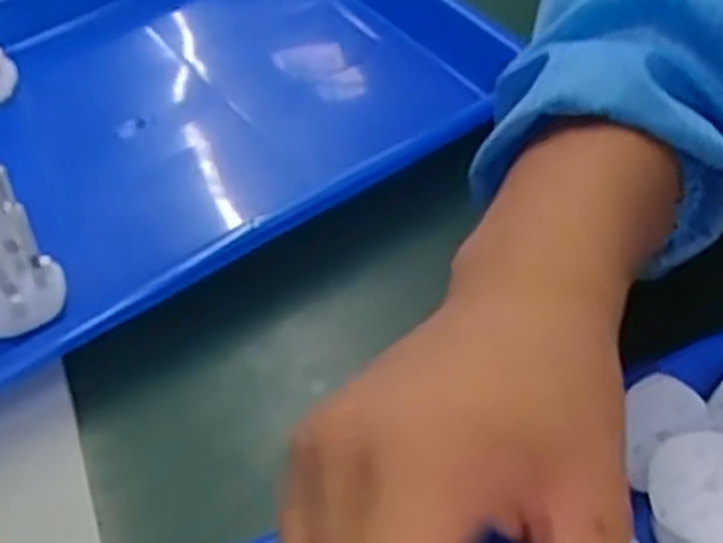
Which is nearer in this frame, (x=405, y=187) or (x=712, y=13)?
(x=712, y=13)

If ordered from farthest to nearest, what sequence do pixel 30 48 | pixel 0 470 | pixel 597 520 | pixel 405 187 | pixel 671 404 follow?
pixel 30 48 > pixel 405 187 > pixel 0 470 > pixel 671 404 > pixel 597 520

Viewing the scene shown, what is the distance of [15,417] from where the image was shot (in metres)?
0.38

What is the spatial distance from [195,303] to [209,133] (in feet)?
0.32

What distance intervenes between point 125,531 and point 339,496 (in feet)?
0.43

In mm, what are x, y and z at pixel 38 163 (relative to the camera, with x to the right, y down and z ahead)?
(-155, -52, 474)

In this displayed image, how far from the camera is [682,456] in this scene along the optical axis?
318mm

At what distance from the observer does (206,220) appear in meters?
0.44

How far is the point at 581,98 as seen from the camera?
33.0 centimetres

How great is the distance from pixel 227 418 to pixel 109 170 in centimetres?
16.4

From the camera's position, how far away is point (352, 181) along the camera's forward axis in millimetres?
418

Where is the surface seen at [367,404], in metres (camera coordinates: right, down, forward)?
(0.002, 0.033, 0.247)

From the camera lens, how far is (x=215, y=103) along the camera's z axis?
482 mm

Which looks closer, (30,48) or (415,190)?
(415,190)

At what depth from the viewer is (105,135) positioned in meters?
0.49

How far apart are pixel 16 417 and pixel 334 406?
17.2 centimetres

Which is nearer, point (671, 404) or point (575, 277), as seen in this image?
point (575, 277)

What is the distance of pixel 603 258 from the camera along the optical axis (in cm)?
29.2

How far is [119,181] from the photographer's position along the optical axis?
0.47 meters

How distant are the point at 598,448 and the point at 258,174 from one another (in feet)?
0.80

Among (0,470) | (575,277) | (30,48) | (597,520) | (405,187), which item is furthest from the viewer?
(30,48)

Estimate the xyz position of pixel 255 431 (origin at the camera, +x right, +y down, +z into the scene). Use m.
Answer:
(-0.039, 0.059, 0.364)

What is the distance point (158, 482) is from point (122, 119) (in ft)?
0.67
